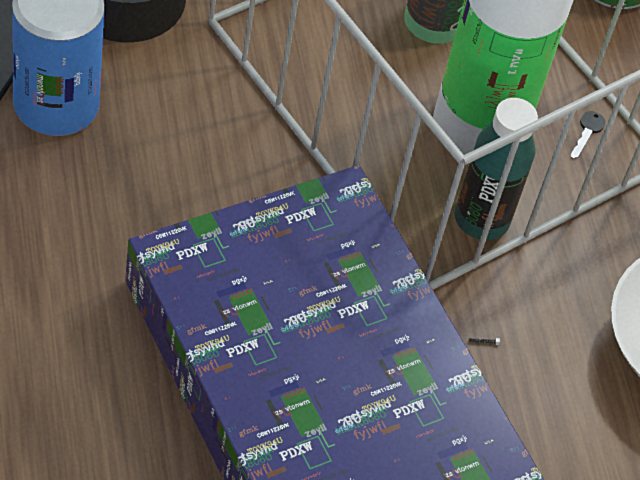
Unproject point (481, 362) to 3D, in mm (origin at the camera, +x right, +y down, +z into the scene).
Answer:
(118, 90, 1434)

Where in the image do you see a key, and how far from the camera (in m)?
(589, 128), 1.567 m

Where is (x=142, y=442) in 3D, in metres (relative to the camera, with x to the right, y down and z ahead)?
(-0.123, 0.141, 1.363)

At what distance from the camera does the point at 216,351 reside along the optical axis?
134.5 cm

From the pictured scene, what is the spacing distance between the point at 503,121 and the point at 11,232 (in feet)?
1.215

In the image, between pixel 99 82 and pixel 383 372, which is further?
pixel 99 82

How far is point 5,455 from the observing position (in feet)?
4.410

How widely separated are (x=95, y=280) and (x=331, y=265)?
0.176m

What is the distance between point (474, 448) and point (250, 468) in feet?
0.505

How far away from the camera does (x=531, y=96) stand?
148.5 centimetres

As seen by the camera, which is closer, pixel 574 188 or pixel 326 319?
pixel 326 319

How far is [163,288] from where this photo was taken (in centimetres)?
136.8

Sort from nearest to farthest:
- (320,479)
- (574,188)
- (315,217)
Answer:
(320,479), (315,217), (574,188)

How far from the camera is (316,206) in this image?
56.07 inches

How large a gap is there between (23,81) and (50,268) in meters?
0.143

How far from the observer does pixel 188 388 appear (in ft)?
4.475

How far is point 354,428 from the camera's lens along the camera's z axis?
52.14 inches

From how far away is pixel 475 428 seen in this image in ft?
4.383
